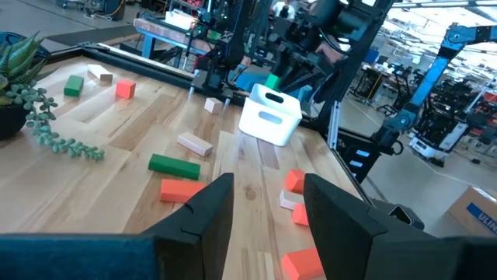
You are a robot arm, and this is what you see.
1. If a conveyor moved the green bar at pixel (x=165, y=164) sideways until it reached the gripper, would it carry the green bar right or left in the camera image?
right
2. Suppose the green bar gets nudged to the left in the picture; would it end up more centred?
no
